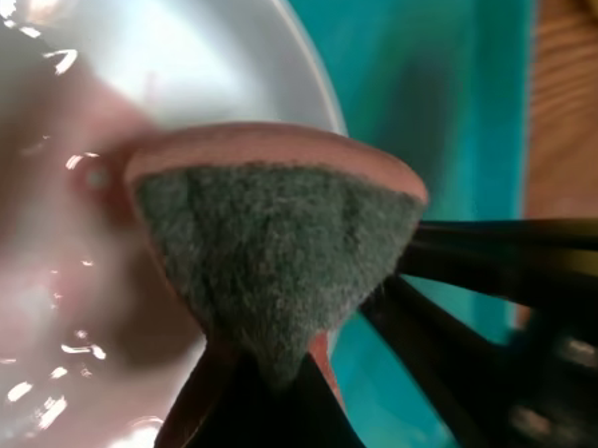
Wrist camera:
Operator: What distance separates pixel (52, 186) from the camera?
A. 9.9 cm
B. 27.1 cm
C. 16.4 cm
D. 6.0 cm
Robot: A
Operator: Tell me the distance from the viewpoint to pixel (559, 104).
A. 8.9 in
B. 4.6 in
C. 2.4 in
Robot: A
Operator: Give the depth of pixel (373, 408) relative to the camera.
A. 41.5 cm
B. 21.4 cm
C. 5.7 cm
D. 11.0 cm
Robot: B
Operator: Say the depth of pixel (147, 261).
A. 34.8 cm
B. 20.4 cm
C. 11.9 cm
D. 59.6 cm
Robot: C
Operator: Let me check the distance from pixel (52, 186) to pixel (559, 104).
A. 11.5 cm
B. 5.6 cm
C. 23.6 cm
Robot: C
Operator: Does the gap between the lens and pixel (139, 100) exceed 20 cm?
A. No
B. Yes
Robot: A
